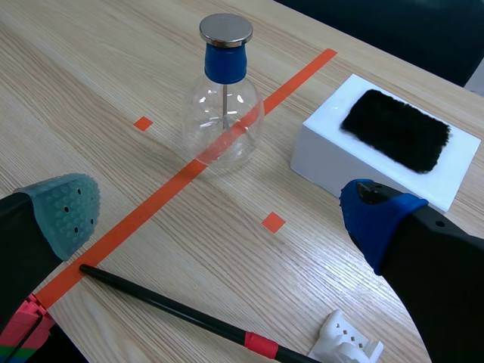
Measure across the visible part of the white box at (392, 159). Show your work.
Actual size ≈ 15.4 cm
Endpoints: (310, 117), (456, 193)
Size in the image = sqrt((456 - 310)^2 + (193 - 117)^2) = 165 px
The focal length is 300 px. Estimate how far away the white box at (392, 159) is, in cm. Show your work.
Depth = focal length * actual size / size in the image = 300 * 15.4 / 165 = 28.0 cm
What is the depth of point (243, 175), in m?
0.36
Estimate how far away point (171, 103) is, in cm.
41.6
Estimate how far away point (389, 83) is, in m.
0.47
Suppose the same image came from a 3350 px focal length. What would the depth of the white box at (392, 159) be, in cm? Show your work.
Depth = focal length * actual size / size in the image = 3350 * 15.4 / 165 = 312.7 cm
